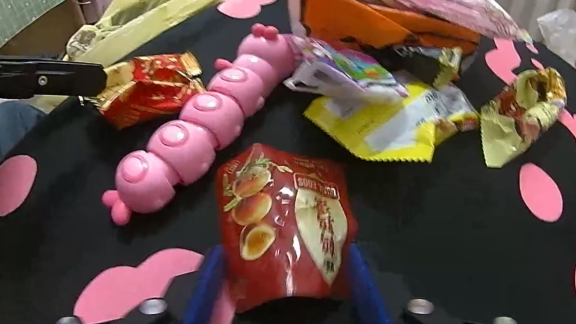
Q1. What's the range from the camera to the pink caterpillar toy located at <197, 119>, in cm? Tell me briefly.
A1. The camera is separated from the pink caterpillar toy located at <197, 119> by 14.5 centimetres.

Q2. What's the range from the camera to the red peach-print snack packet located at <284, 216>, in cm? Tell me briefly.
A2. The camera is separated from the red peach-print snack packet located at <284, 216> by 11.3 centimetres.

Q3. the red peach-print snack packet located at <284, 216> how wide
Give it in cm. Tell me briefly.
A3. Measured across, the red peach-print snack packet located at <284, 216> comes to 5.7 centimetres.

